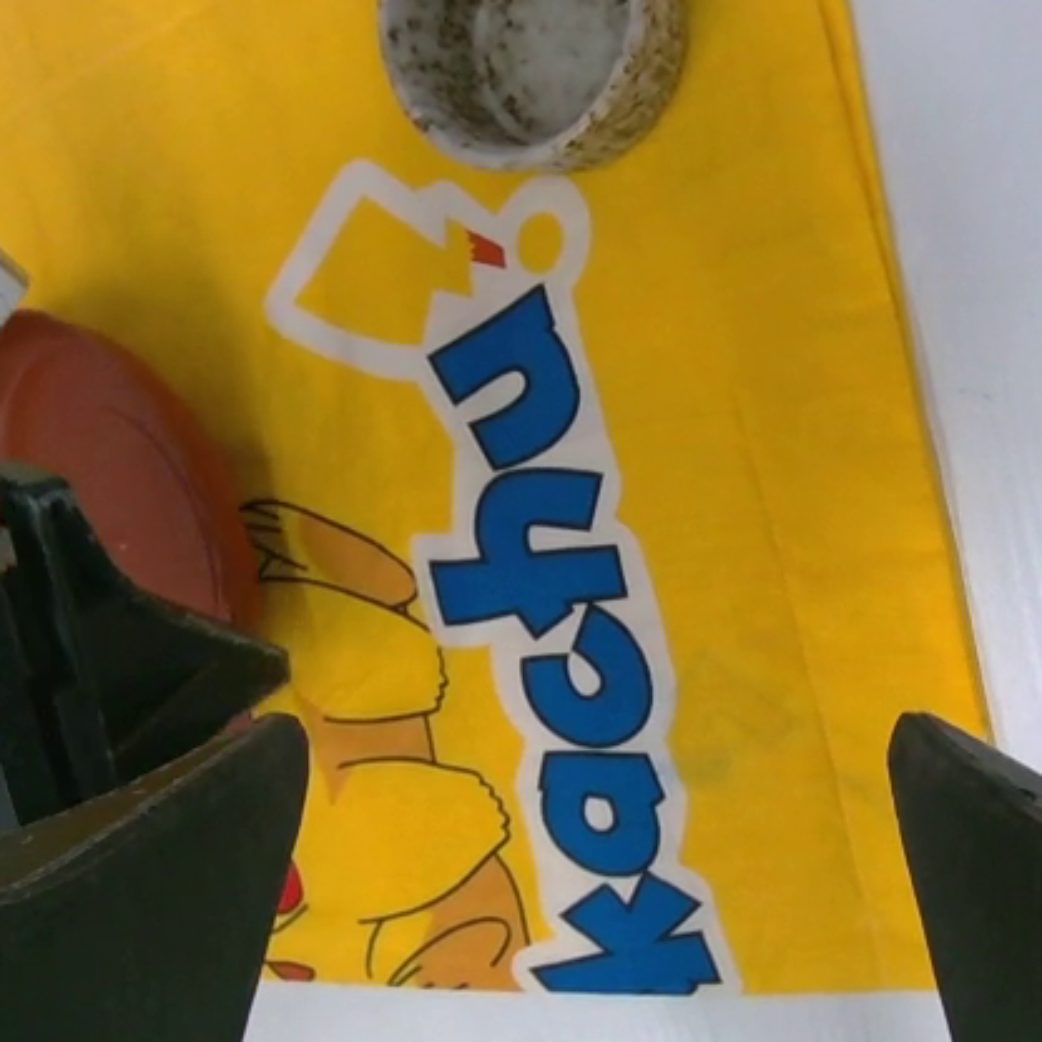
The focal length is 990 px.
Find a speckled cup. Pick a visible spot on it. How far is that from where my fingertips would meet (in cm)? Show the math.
Where the fingertips would meet: pixel (595, 727), depth ≈ 14.9 cm
Speckled cup: pixel (528, 76), depth ≈ 26.4 cm
Forward = object depth - fingertip depth = 26.4 - 14.9 = 11.5 cm
Right of the fingertips ≈ -2.1 cm
Down from the fingertips ≈ -16.0 cm
Total distance = √(forward² + right² + down²) = √(11.5² + (-2.1)² + (-16.0)²) = 19.8 cm
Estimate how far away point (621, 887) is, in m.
0.33
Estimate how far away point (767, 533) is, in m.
0.28
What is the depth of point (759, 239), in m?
0.26
